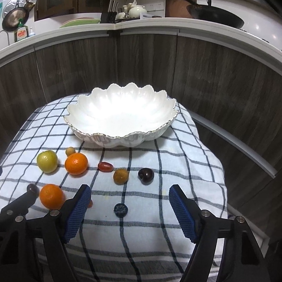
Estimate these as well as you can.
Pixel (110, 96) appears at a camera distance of 0.422 m.
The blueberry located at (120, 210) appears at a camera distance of 0.180 m.
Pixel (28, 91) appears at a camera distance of 0.413 m.
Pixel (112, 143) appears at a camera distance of 0.244 m.
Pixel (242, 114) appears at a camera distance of 0.375 m.
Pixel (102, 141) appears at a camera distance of 0.241 m.
